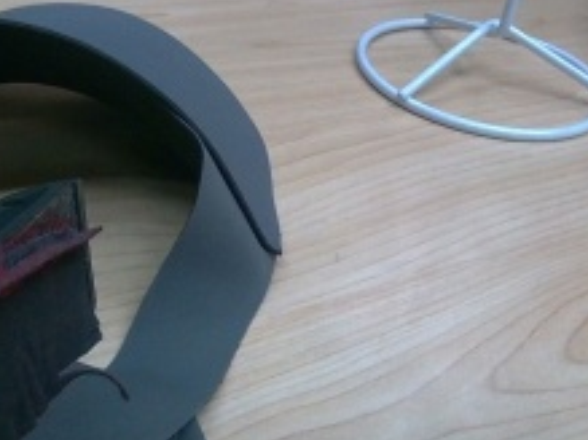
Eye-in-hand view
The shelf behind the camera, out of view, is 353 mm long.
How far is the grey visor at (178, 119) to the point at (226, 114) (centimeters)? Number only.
8.9
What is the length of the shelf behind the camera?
353 mm
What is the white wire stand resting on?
A wood-grain surface
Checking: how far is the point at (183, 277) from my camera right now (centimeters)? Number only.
16.4
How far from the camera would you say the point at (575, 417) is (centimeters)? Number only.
15.8
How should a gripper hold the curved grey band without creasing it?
Gently, with a light pinch
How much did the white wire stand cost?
Can't tell from the photo
